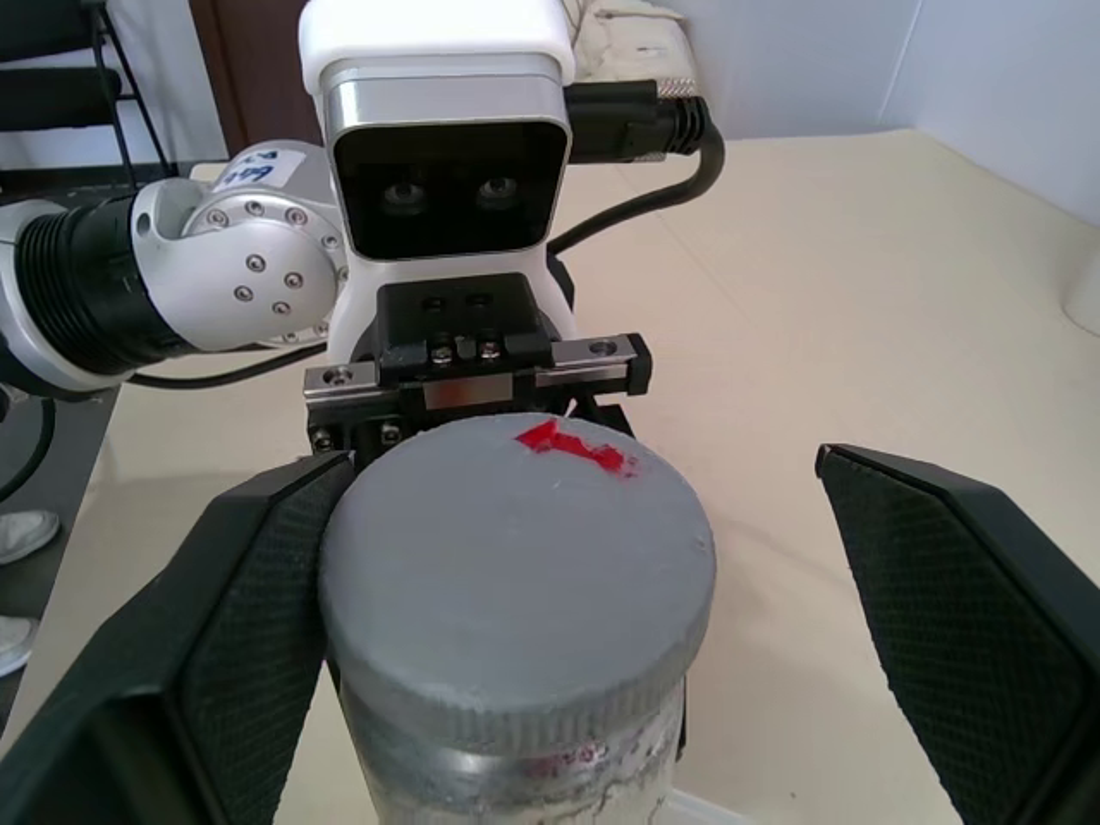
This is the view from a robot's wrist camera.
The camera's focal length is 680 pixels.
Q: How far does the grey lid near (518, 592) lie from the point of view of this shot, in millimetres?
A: 73 mm from the camera.
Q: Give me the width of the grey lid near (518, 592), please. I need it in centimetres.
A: Approximately 4.3 cm.
